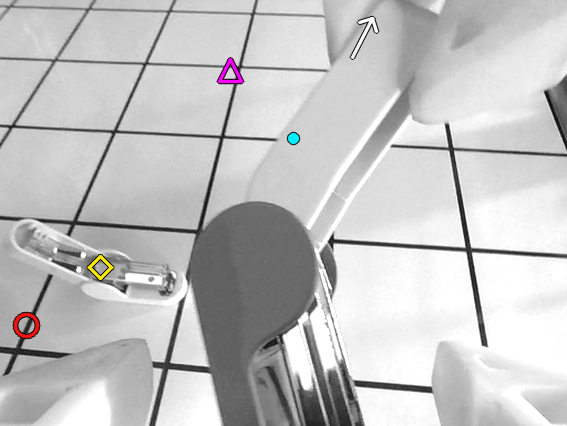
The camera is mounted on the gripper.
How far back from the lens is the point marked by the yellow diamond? 29.2 cm
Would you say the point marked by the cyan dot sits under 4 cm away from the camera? no
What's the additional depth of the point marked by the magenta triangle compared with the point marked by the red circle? 14.8 cm
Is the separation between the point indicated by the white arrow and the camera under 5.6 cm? no
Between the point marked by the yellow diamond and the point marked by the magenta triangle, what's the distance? 24.6 cm
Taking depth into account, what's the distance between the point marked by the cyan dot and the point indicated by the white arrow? 3.0 cm
